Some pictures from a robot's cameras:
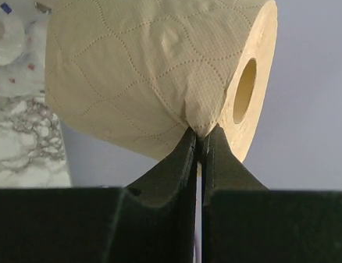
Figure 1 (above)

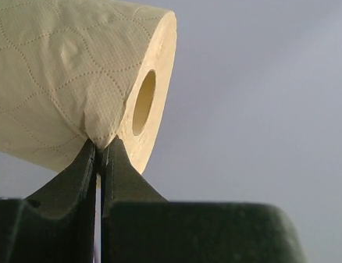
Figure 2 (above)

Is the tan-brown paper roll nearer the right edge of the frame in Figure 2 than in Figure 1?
No
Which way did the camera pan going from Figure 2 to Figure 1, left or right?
Left
